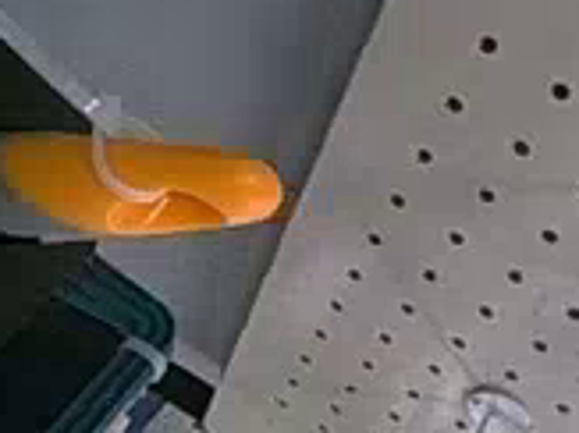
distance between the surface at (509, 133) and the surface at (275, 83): 0.132 m
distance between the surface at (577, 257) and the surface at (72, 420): 0.186 m
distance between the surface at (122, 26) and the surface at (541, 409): 0.279 m
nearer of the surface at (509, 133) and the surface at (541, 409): the surface at (509, 133)
